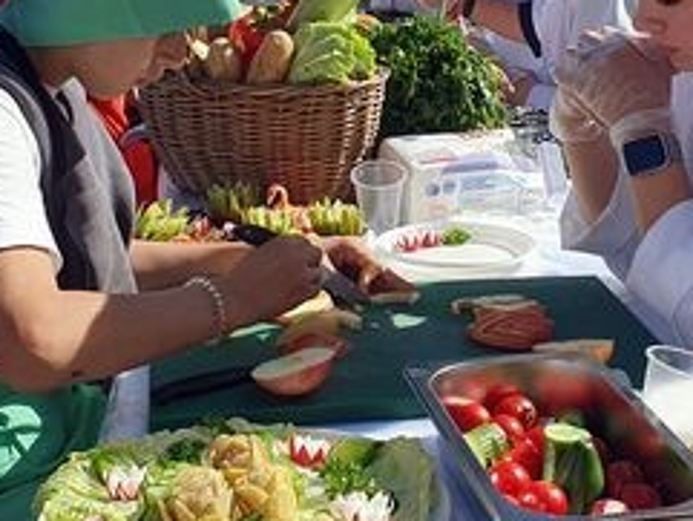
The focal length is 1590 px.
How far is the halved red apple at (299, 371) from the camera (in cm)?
231.1
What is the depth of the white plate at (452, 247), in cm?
302.1
